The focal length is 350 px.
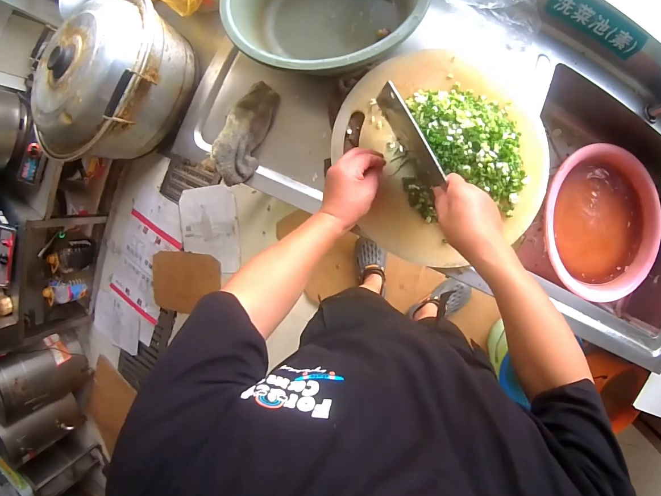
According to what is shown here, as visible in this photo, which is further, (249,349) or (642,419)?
(642,419)

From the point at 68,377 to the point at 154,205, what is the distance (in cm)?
119.3

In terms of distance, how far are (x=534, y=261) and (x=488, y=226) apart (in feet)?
1.458

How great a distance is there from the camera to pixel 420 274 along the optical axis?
4.153 ft

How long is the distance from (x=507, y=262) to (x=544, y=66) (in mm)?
431

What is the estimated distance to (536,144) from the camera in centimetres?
49.5

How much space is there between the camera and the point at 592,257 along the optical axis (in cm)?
65.5

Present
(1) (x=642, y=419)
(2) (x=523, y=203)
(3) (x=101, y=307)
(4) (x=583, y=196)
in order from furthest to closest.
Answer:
(3) (x=101, y=307)
(1) (x=642, y=419)
(4) (x=583, y=196)
(2) (x=523, y=203)

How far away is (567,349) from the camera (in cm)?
31.2

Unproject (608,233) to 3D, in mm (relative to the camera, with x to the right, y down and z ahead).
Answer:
(652, -32, 639)

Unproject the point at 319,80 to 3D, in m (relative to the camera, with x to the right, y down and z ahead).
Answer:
(-0.023, -0.292, 0.568)

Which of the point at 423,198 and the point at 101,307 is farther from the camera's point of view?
the point at 101,307

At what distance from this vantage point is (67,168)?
4.047 ft

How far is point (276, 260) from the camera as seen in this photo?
0.421 m

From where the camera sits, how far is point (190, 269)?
1490mm

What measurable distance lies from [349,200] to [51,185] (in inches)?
53.10

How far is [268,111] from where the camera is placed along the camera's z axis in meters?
0.593

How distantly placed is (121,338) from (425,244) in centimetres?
173.3

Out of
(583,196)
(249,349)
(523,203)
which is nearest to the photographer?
(249,349)

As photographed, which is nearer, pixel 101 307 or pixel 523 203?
pixel 523 203

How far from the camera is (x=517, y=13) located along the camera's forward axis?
455mm

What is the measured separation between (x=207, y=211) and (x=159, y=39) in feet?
3.246

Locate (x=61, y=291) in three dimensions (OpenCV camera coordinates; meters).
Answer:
(-1.351, 0.219, 1.369)
